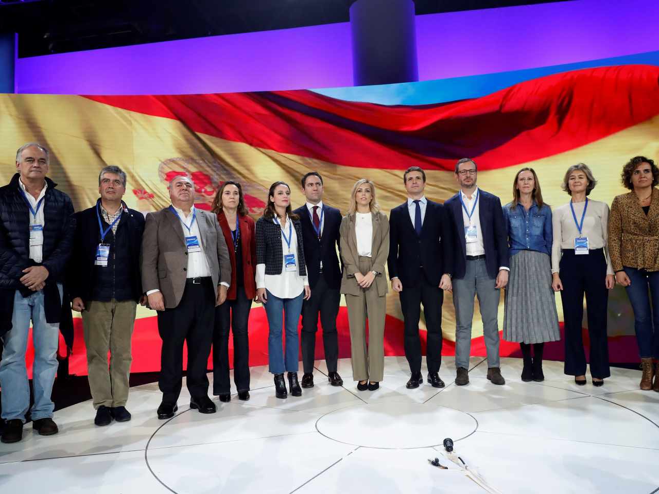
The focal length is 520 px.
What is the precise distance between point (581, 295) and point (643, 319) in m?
0.42

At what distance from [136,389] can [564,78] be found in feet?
15.0

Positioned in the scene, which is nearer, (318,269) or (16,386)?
(16,386)

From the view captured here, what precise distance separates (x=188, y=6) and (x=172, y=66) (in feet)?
2.37

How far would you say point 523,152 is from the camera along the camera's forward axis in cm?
491

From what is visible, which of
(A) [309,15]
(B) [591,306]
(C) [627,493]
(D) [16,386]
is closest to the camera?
(C) [627,493]

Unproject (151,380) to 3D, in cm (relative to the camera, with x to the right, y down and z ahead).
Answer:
(-153, 114, 444)

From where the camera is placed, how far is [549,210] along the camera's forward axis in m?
3.92

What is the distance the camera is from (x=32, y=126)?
4681mm

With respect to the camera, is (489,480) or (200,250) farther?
(200,250)

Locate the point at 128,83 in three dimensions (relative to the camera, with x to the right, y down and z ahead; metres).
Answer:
(-2.51, -2.04, 6.50)

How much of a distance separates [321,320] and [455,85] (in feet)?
8.73

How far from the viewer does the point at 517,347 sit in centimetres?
488

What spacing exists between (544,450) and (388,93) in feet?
11.7

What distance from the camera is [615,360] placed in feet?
15.0

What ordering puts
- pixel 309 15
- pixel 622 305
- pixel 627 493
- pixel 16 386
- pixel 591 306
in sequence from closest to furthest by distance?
pixel 627 493, pixel 16 386, pixel 591 306, pixel 622 305, pixel 309 15

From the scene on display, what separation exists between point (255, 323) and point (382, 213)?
1.87 meters

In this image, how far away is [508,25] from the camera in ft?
19.6

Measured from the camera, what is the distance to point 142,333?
15.9ft

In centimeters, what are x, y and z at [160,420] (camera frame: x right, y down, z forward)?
(-105, 108, 325)

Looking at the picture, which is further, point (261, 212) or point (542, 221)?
point (261, 212)

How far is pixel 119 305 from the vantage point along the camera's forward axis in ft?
10.7

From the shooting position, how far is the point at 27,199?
3.04m
